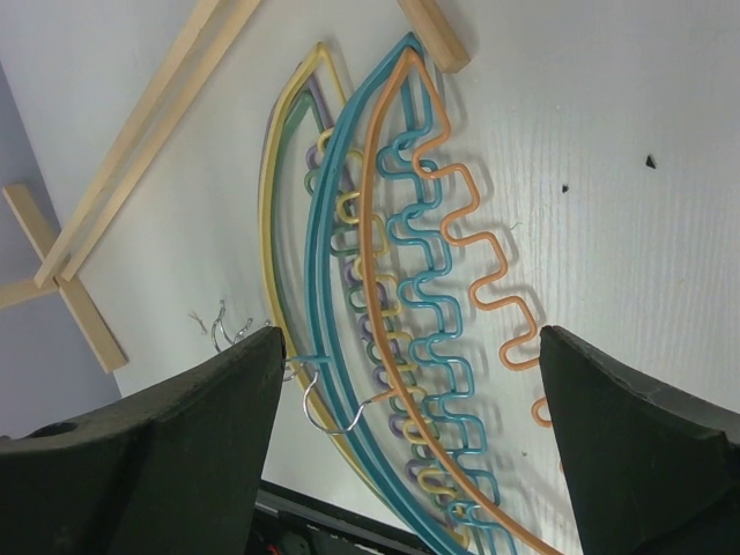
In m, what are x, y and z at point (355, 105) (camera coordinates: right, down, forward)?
(-0.008, -0.111, 0.326)

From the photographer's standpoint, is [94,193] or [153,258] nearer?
[94,193]

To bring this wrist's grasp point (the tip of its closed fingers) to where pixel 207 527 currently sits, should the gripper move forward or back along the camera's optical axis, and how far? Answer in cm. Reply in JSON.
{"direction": "back", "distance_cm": 5.1}

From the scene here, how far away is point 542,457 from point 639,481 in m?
0.312

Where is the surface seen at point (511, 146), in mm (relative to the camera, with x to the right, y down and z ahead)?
(87, -81, 300)

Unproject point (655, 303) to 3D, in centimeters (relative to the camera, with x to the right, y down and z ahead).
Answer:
(16.9, 1.5, 28.1)

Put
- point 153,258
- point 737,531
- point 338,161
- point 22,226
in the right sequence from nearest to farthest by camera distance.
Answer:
point 737,531 < point 338,161 < point 153,258 < point 22,226

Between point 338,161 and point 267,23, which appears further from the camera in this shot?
point 267,23

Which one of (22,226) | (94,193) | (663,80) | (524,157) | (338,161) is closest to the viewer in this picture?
(663,80)

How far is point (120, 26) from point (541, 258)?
1.394 ft

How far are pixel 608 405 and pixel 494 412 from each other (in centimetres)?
29.6

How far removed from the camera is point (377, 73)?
12.38 inches

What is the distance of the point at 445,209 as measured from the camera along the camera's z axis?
0.336 meters

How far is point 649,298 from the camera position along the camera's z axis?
0.926 ft

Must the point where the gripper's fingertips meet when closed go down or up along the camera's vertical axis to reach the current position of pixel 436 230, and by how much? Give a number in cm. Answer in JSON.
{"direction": "up", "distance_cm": 4.9}

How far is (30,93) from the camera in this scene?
596 mm

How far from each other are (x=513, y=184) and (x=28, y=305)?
692 mm

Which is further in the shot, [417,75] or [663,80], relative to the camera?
[417,75]

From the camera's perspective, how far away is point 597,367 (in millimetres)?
103

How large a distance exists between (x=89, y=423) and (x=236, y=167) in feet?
1.269

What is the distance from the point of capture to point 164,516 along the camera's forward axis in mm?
82

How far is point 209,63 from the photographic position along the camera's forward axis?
1.312 ft

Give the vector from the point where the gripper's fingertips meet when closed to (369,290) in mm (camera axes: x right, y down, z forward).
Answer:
(-12, -8, 217)

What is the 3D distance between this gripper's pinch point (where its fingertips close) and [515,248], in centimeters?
19.4

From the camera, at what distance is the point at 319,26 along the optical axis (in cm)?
34.9

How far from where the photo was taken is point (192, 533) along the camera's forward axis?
0.092 meters

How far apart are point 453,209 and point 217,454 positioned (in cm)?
25.9
